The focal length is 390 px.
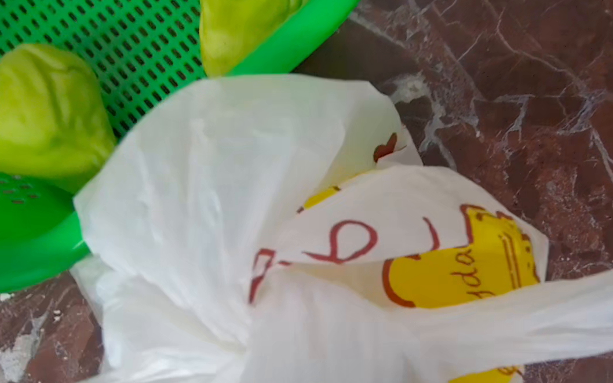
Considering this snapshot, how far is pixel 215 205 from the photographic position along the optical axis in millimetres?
103

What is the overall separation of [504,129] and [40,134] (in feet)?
0.887

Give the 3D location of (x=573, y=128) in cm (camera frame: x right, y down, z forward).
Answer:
(19.3, -4.3, 25.8)

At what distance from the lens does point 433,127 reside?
26.5cm

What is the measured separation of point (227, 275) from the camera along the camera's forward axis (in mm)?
96

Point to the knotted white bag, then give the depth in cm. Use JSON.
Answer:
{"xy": [199, 165], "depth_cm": 10.9}

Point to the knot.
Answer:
(259,353)

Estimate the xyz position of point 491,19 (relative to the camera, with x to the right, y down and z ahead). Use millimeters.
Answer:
(134, -115, 273)

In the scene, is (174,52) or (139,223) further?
(174,52)

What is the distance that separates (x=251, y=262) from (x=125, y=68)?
0.735ft

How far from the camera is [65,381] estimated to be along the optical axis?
0.263 metres

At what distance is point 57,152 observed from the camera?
0.223 metres

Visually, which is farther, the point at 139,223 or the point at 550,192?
the point at 550,192

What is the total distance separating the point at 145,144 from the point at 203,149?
0.017m

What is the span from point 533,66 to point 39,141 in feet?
0.987

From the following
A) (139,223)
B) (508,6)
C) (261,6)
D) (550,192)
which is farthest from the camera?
(508,6)

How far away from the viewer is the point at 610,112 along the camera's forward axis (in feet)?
0.844

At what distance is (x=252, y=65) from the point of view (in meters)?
0.177

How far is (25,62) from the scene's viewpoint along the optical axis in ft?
0.709
